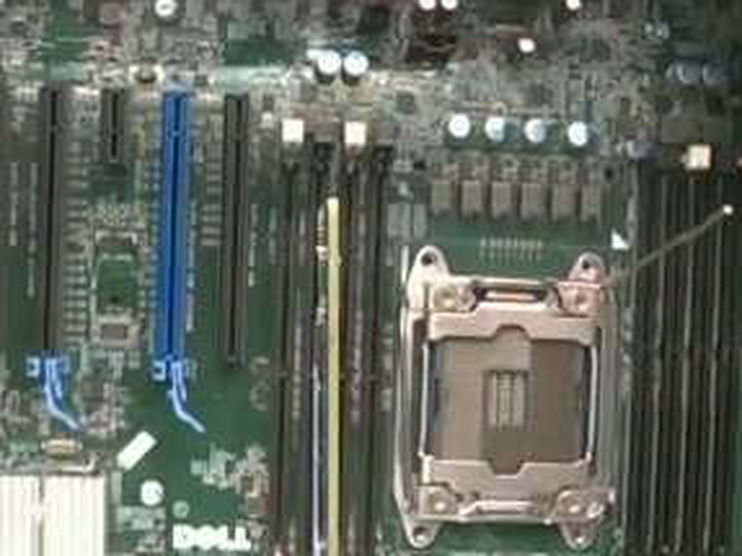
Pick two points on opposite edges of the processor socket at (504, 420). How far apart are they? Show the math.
Actual size ≈ 8.4 cm
Opposite edges: (501, 523), (509, 278)
Apparent size = √((509 − 501)² + (523 − 278)²) = 245 px
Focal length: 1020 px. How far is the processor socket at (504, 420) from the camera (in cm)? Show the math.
Distance from the camera = focal length × actual size / apparent size = 1020 × 8.4 / 245 = 35.0 cm
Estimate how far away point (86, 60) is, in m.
0.345
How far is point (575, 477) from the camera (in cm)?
35.0
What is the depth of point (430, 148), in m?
0.351
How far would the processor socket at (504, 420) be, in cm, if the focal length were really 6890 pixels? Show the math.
Distance from the camera = focal length × actual size / apparent size = 6890 × 8.4 / 245 = 236.2 cm
